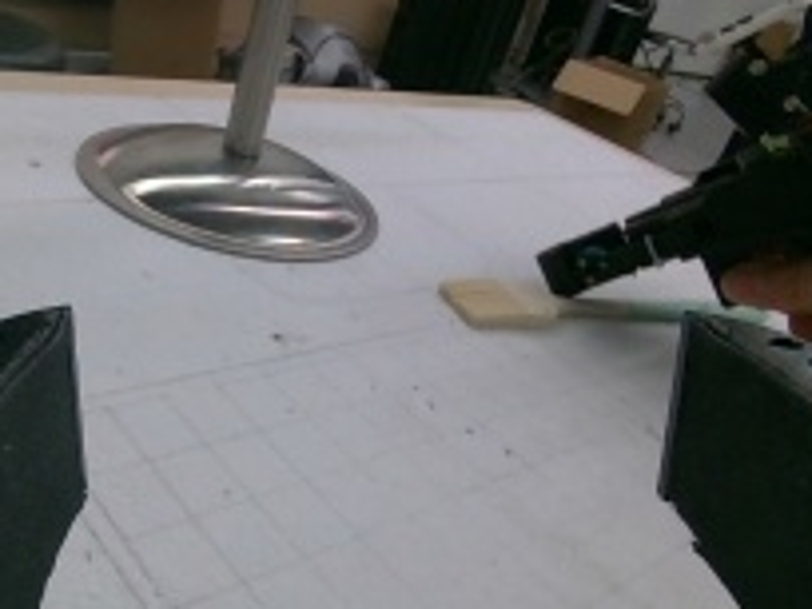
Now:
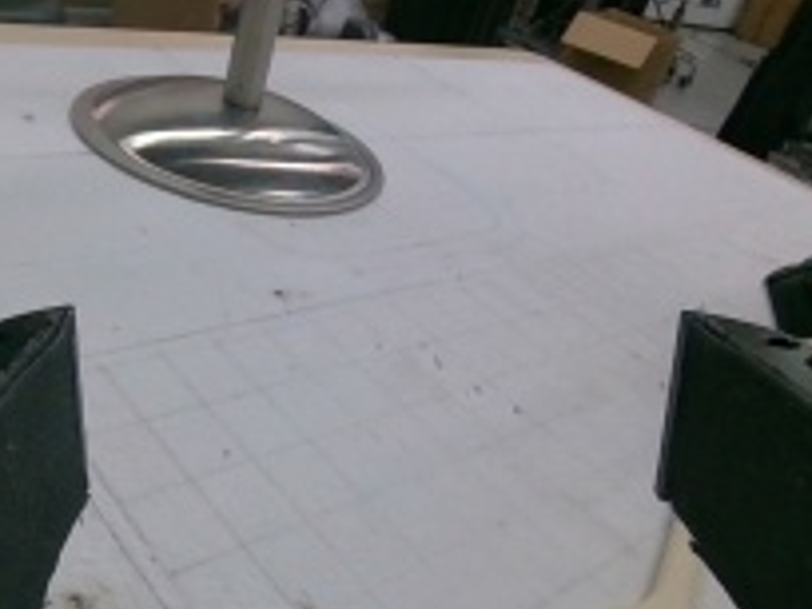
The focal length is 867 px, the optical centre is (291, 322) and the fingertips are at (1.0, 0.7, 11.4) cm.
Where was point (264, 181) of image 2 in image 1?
[264, 227]
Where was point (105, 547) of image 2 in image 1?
[110, 583]
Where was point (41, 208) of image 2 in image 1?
[48, 253]
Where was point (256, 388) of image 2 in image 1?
[256, 429]
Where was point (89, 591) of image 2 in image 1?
out of view
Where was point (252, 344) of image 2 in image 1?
[251, 386]
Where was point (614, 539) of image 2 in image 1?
[603, 578]
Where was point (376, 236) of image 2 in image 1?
[371, 282]
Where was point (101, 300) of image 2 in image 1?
[105, 342]
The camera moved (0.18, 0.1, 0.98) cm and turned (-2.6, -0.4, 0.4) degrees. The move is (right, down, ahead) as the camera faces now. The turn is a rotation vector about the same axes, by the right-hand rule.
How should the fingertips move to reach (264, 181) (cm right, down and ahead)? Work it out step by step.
In image 1: (264, 227)
Lens distortion: small
Corrected for the turn = (264, 227) rotated by (2.6, 0.4, -0.4) degrees = (269, 187)
Disparity in y = 187 - 181 = 6 px, too small to triangulate
Depth ≈ 37.0 cm
Right of the camera = (x - centre x) · depth / focal length = (264 - 291) · 37.0 / 867 = -1.2 cm
Down from the camera = (y - centre y) · depth / focal length = (181 - 322) · 37.0 / 867 = -6.0 cm
Offset = (right, down, depth) - fingertips = (-1.2, -6.0, 37.0) - (1.0, 0.7, 11.4) = (-2.2, -6.7, 25.6) cm
Between the fingers? no
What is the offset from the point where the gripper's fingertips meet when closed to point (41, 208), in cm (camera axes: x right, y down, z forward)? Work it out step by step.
In image 1: (48, 253)
Lens distortion: small
Corrected for the turn = (48, 253) rotated by (2.6, 0.4, -0.4) degrees = (53, 215)
Disparity in x = 53 - 41 = 12 px
Pixels from centre = 53 - 291 = -238 px
Depth = (focal length · move right - pixels from centre · move ahead) / disparity = (867 · 0.18 - (-238) · 0.98) / 12 = (156.06 - (-233.24)) / 12 = 389.3 / 12 = 32.4 cm
Right of the camera = (x - centre x) · depth / focal length = (41 - 291) · 32.4 / 867 = -9.3 cm
Down from the camera = (y - centre y) · depth / focal length = (208 - 322) · 32.4 / 867 = -4.3 cm
Offset = (right, down, depth) - fingertips = (-9.3, -4.3, 32.4) - (1.0, 0.7, 11.4) = (-10.3, -5.0, 21.0) cm
Between the fingers? no
